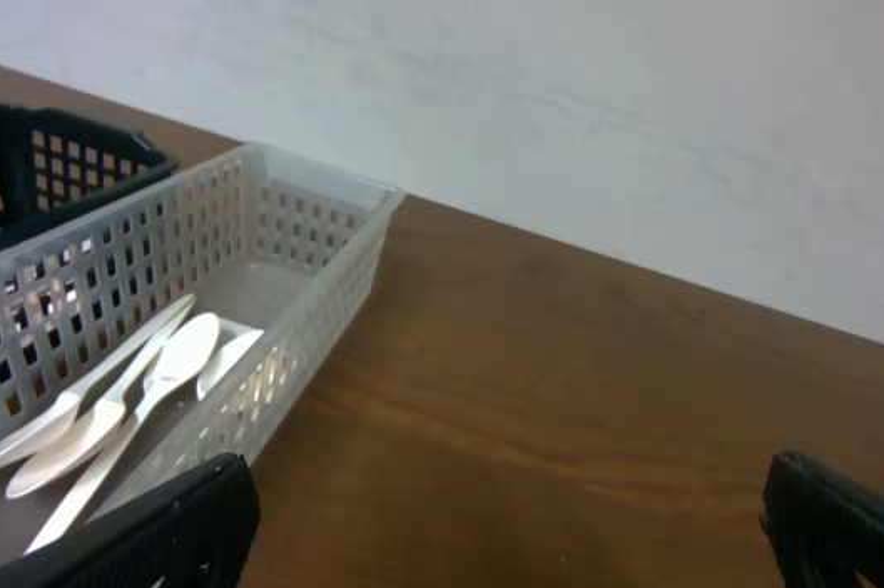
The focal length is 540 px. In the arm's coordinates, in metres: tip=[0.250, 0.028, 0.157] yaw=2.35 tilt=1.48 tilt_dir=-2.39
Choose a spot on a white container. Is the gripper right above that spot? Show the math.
White container: pixel (254, 233)
Going straight down, the gripper lands: below the image
Gap right in the image ≈ -0.163 m
Gap up in the image ≈ 0.320 m
Image right, in the arm's axes = (cos(yaw), sin(yaw)) = (cos(2.35), sin(2.35)) = (-0.703, 0.711)
Image up, in the arm's axes = (-sin(yaw), cos(yaw)) = (-0.711, -0.703)
Move = gap right × image right + gap up × image up = -0.163 × (-0.703, 0.711) + 0.320 × (-0.711, -0.703) = (-0.113, -0.341) m
Target = tip + move = (0.250, 0.028) + (-0.113, -0.341) = (0.137, -0.313) m
Distance to move = √((-0.113)² + (-0.341)²) = 0.359 m
Lined up (within 0.02 m)? 0.359 ≥ 0.02, so no
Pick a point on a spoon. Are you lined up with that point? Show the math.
Spoon: pixel (191, 344)
Going straight down, the gripper lands: below the image
Gap right in the image ≈ -0.150 m
Gap up in the image ≈ 0.193 m
Image right, in the arm's axes = (cos(yaw), sin(yaw)) = (cos(2.35), sin(2.35)) = (-0.703, 0.711)
Image up, in the arm's axes = (-sin(yaw), cos(yaw)) = (-0.711, -0.703)
Move = gap right × image right + gap up × image up = -0.150 × (-0.703, 0.711) + 0.193 × (-0.711, -0.703) = (-0.032, -0.242) m
Target = tip + move = (0.250, 0.028) + (-0.032, -0.242) = (0.218, -0.214) m
Distance to move = √((-0.032)² + (-0.242)²) = 0.244 m
Lined up (within 0.02 m)? 0.244 ≥ 0.02, so no
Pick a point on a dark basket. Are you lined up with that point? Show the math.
Dark basket: pixel (57, 164)
Going straight down, the gripper lands: below the image
Gap right in the image ≈ -0.293 m
Gap up in the image ≈ 0.304 m
Image right, in the arm's axes = (cos(yaw), sin(yaw)) = (cos(2.35), sin(2.35)) = (-0.703, 0.711)
Image up, in the arm's axes = (-sin(yaw), cos(yaw)) = (-0.711, -0.703)
Move = gap right × image right + gap up × image up = -0.293 × (-0.703, 0.711) + 0.304 × (-0.711, -0.703) = (-0.010, -0.422) m
Target = tip + move = (0.250, 0.028) + (-0.010, -0.422) = (0.240, -0.394) m
Distance to move = √((-0.010)² + (-0.422)²) = 0.422 m
Lined up (within 0.02 m)? 0.422 ≥ 0.02, so no
